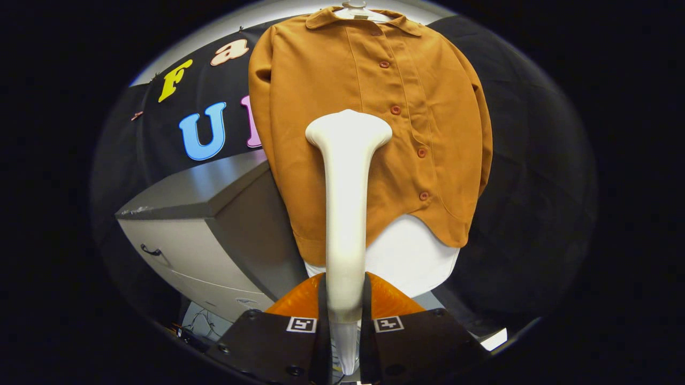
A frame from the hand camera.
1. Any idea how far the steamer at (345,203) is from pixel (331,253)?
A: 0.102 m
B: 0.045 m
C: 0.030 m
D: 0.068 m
B
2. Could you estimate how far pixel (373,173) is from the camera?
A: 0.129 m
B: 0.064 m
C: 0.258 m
C
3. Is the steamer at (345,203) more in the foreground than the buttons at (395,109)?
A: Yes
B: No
A
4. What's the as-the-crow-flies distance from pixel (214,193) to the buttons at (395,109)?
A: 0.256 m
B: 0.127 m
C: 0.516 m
A
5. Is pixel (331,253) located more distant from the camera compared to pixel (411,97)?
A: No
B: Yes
A
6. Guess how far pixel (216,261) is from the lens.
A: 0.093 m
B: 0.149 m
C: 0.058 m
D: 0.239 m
B
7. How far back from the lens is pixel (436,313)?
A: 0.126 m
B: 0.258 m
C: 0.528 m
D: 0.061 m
D
